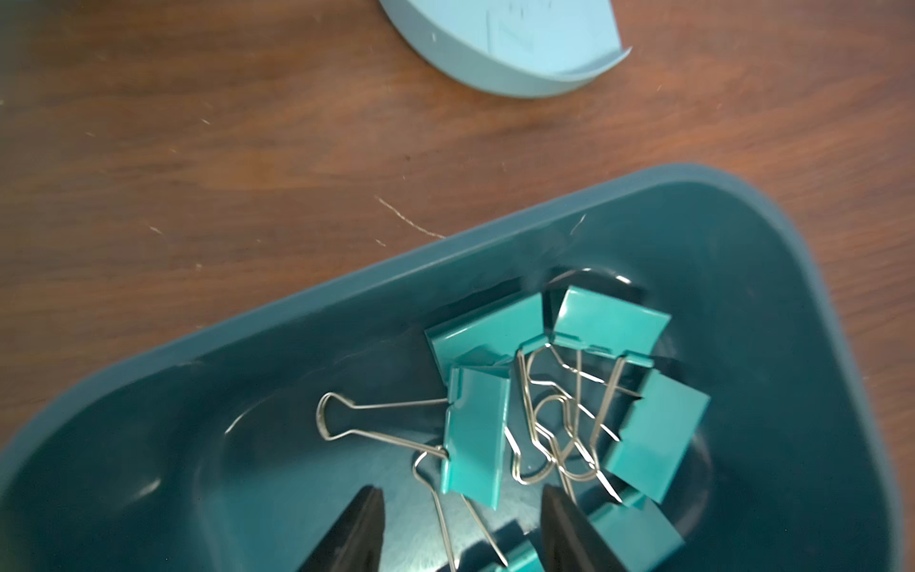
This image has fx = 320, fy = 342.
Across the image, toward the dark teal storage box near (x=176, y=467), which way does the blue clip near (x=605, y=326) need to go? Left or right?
left

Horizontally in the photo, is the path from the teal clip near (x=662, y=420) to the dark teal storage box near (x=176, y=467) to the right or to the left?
left

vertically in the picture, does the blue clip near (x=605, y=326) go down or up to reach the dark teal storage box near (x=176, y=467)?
down

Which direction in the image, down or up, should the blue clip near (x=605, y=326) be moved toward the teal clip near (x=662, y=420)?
down

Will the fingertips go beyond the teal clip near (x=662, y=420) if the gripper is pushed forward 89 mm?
yes

